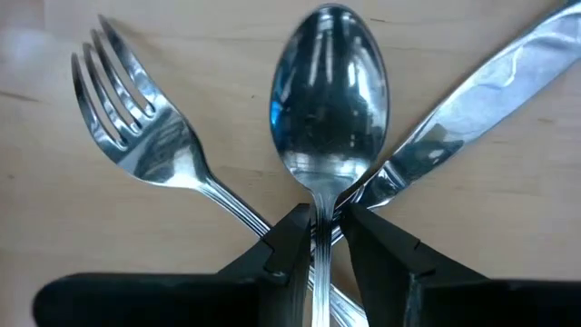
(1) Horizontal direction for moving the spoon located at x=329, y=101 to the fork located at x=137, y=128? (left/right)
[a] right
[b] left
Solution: [b]
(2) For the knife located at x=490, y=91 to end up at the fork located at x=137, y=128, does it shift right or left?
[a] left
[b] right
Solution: [a]
